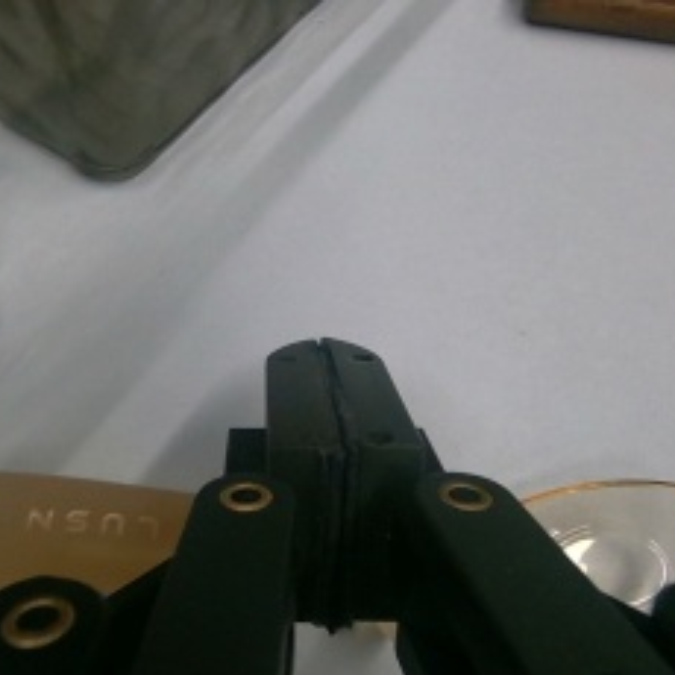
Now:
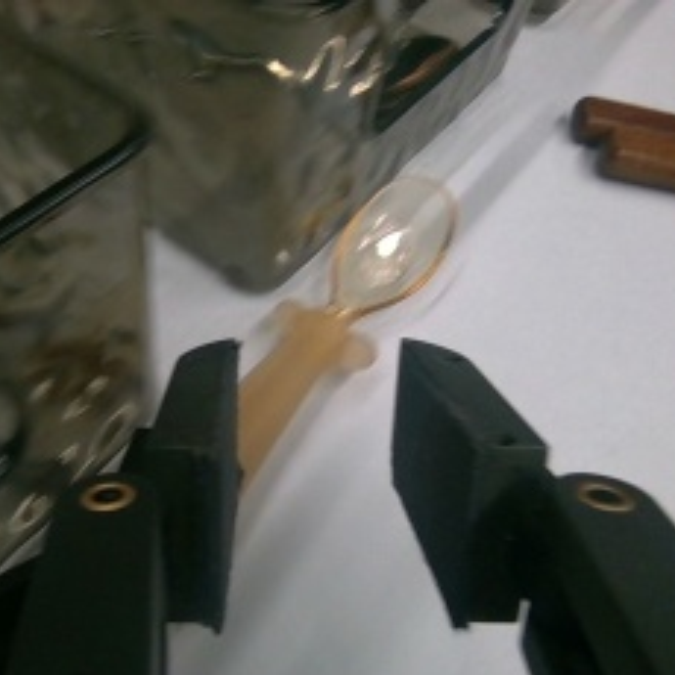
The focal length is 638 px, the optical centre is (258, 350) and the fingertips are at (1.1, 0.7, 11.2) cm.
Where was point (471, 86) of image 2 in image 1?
out of view
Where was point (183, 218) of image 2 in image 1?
[21, 103]
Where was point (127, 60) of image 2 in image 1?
out of view
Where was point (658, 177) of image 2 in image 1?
[592, 18]
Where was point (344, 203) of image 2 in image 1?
[211, 68]
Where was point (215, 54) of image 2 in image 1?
out of view
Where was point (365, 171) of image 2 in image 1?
[231, 27]
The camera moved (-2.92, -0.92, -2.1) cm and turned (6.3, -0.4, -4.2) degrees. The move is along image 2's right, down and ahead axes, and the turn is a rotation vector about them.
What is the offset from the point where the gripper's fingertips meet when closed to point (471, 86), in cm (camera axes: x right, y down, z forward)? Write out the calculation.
In image 1: out of view, so can't triangulate
Depth ≈ 21.0 cm
Right of the camera = (x - centre x) · depth / focal length = (471 - 258) · 21.0 / 638 = 7.0 cm
Down from the camera = (y - centre y) · depth / focal length = (86 - 350) · 21.0 / 638 = -8.7 cm
Offset = (right, down, depth) - fingertips = (7.0, -8.7, 21.0) - (1.1, 0.7, 11.2) = (5.9, -9.4, 9.8) cm
If I closed now, would that point be between the fingertips? no
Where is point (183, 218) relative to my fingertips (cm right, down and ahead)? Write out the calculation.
In image 1: (21, 103)
Lens distortion: small
Corrected for the turn = (21, 103) rotated by (-6.3, 0.4, 4.2) degrees = (50, 165)
Shift in x = 50 - 183 = -133 px
Pixels from centre = 50 - 258 = -208 px
Depth = (focal length · move right - pixels from centre · move ahead) / shift = (638 · (-2.92) - (-208) · (-2.1)) / (-133) = (-1862.96 - 436.8) / (-133) = -2299.76 / (-133) = 17.3 cm
Right of the camera = (x - centre x) · depth / focal length = (183 - 258) · 17.3 / 638 = -2.0 cm
Down from the camera = (y - centre y) · depth / focal length = (218 - 350) · 17.3 / 638 = -3.6 cm
Offset = (right, down, depth) - fingertips = (-2.0, -3.6, 17.3) - (1.1, 0.7, 11.2) = (-3.1, -4.3, 6.1) cm
If I closed now, would that point be between the fingertips? no
